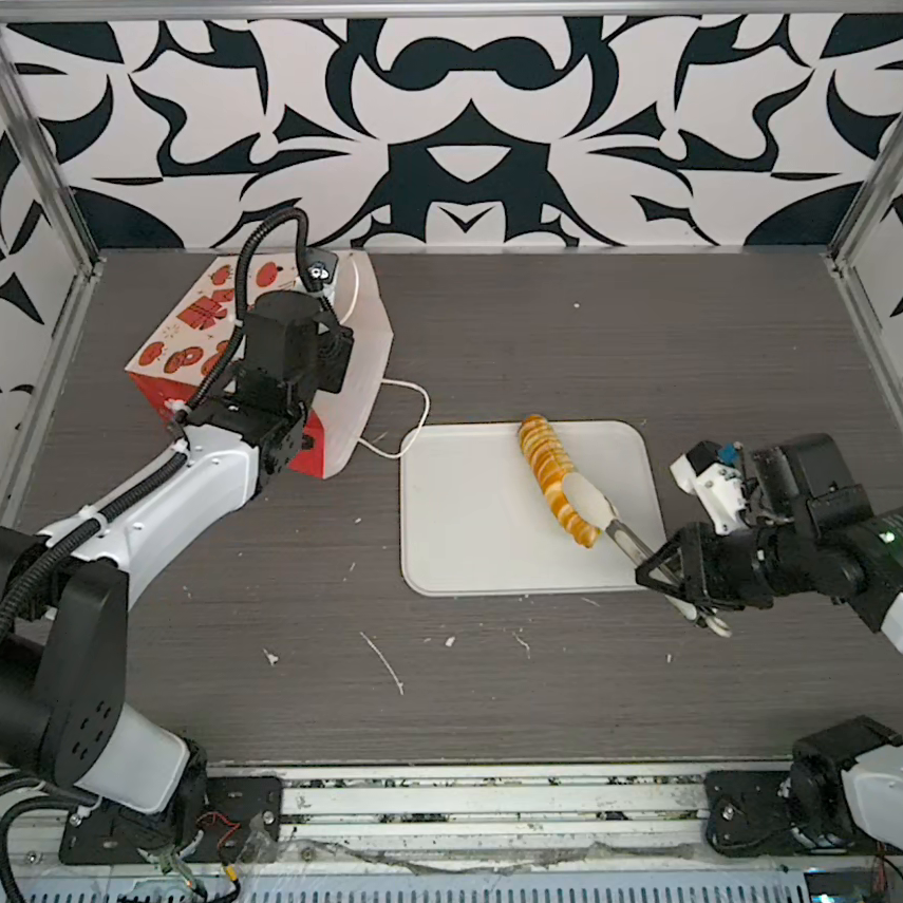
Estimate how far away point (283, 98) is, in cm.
108.0
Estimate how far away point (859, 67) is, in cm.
103.6
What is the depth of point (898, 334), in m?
1.177
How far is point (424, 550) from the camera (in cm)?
92.4
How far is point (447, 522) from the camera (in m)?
0.937
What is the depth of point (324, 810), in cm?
76.4
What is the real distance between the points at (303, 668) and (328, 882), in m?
0.194
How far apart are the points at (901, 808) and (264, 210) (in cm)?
100.3
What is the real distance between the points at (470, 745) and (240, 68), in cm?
84.0
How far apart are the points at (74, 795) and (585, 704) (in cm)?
50.3
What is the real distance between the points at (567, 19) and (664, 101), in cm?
18.7
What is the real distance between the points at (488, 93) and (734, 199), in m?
0.419
